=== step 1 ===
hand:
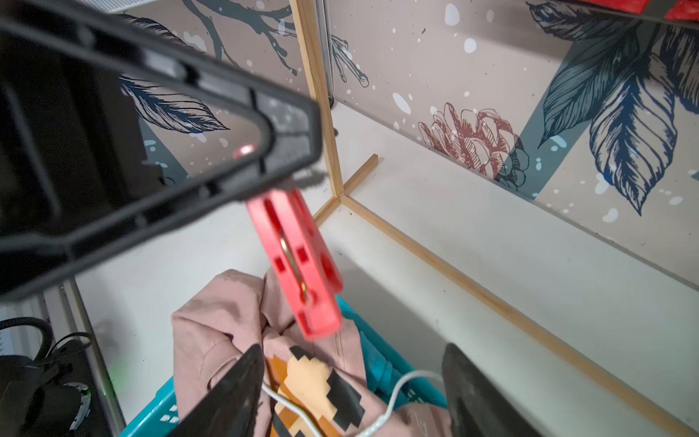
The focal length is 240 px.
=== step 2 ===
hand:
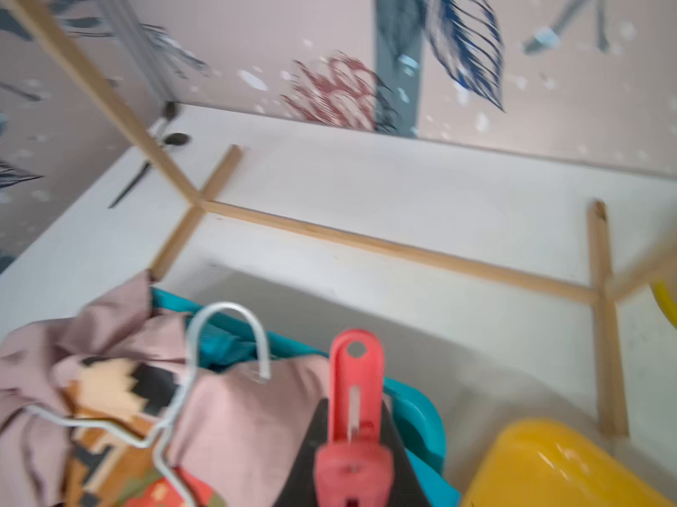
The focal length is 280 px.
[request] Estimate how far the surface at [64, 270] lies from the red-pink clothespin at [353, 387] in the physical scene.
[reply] Roughly 62.1 centimeters.
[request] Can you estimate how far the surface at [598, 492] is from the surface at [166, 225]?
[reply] approx 63.7 centimeters
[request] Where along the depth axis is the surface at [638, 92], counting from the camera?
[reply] 38.0 centimeters or so.
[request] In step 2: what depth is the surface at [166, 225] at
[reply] 50.7 centimeters from the camera.
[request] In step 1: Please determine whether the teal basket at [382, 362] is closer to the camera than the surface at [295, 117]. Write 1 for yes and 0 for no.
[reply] 0
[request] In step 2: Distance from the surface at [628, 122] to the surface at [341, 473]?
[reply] It comes to 59.9 centimeters.
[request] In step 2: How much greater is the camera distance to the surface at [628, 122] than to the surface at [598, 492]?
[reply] The surface at [628, 122] is 16.3 centimeters farther back.
